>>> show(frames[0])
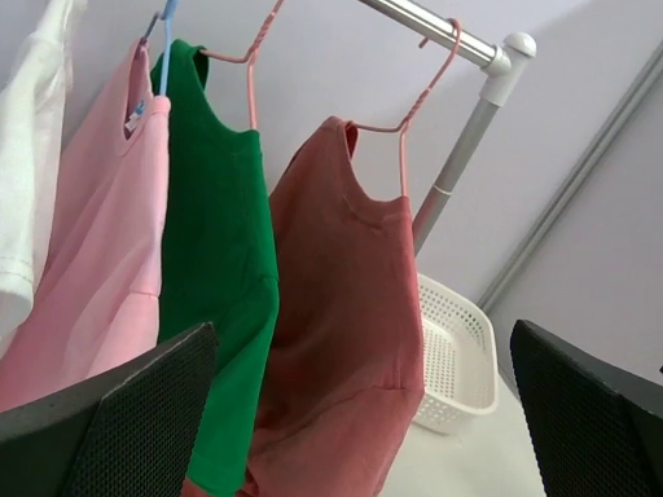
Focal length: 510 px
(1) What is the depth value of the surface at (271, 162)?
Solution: 799 mm
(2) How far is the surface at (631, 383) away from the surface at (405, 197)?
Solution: 338 mm
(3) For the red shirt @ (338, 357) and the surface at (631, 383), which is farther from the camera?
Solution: the red shirt @ (338, 357)
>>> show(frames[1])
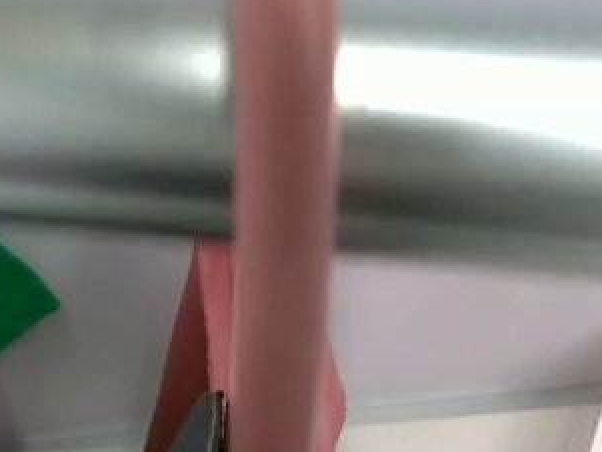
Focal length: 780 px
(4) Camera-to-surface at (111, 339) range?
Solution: 530 mm
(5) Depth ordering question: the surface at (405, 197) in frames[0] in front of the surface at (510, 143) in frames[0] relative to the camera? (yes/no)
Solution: yes
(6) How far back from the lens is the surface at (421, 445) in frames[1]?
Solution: 621 mm
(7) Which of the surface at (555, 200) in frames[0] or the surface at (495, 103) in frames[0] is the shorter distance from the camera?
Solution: the surface at (495, 103) in frames[0]
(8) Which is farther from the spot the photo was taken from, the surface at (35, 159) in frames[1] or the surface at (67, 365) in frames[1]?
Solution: the surface at (67, 365) in frames[1]
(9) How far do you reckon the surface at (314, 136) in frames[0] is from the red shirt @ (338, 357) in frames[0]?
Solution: 292 mm
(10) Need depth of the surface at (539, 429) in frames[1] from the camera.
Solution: 638 mm
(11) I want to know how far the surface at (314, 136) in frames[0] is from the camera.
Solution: 632 mm
